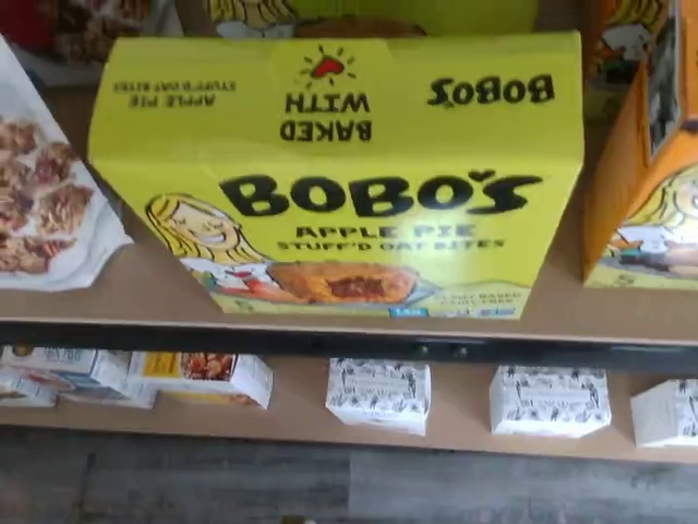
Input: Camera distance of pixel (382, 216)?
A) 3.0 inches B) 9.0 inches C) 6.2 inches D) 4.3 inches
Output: B)
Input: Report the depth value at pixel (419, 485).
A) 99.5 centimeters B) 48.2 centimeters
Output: A)
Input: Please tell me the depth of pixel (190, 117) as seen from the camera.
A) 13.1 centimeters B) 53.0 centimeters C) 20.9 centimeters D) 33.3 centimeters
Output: C)
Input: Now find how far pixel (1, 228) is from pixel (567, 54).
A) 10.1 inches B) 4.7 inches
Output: A)
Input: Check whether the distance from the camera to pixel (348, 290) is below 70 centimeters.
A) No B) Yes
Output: B)
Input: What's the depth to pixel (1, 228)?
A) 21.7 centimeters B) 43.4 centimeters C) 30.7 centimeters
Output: C)
